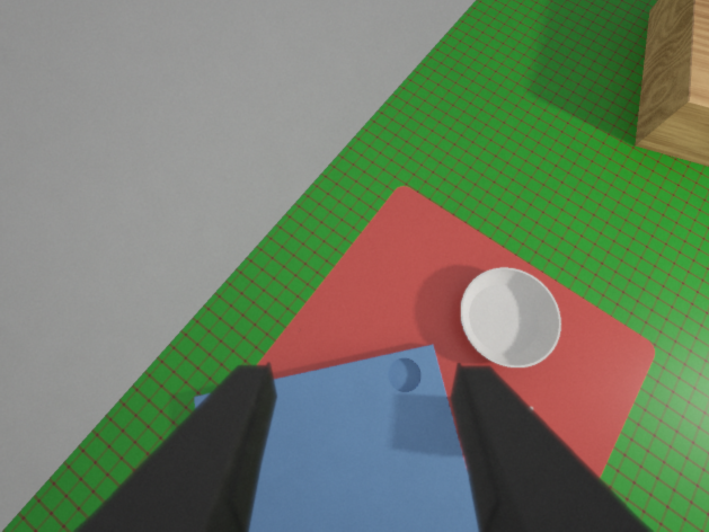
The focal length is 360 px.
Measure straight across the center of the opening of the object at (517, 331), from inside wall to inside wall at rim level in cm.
Around 7.9 cm.

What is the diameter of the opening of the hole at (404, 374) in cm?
Around 2.6 cm.

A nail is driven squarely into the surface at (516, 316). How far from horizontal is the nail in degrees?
Around 90°.

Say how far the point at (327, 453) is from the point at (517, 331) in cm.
Around 18.2 cm.

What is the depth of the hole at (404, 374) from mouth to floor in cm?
Around 0.5 cm.

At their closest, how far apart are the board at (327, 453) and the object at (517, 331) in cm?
Around 2.7 cm.

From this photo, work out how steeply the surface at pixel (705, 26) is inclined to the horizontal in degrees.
Around 0°.

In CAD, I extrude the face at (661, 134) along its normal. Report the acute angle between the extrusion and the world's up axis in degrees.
Around 90°.

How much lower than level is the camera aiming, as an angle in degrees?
Around 73°.

